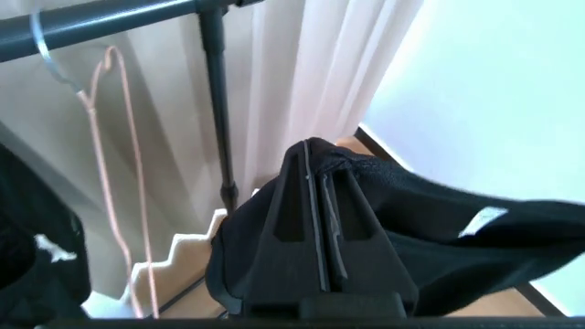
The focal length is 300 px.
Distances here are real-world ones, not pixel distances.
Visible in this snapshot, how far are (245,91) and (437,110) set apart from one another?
0.888 metres

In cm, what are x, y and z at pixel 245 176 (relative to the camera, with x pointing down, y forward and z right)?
(4.6, 113.6, -16.4)

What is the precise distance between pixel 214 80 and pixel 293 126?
823 mm

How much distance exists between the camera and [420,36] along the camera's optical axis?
1148 mm

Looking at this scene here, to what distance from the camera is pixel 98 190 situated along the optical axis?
2.171 feet

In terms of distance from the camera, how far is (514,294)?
1324 mm

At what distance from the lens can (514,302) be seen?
1311 mm

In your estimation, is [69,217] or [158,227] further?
[158,227]

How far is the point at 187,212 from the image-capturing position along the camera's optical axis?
1.091 metres

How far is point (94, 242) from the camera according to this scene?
0.803 metres

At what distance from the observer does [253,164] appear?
46.60 inches

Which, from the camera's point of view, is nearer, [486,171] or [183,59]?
[183,59]

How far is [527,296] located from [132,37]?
5.725ft

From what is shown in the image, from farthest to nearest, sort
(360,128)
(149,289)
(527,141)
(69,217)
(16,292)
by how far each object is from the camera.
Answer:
(360,128), (149,289), (527,141), (69,217), (16,292)

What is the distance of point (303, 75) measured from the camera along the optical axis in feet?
2.963

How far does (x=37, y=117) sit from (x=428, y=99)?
1.284m

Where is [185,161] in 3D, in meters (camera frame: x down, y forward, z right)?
(-0.009, 0.827, -0.286)

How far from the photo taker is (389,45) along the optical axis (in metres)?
1.164

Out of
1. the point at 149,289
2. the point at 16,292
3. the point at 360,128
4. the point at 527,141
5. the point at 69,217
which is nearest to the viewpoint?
the point at 16,292

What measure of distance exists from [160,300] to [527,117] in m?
1.497

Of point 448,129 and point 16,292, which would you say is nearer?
point 16,292

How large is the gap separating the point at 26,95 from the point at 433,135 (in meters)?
1.371

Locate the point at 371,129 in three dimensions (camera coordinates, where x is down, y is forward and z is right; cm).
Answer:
(-19.2, 162.1, 45.0)
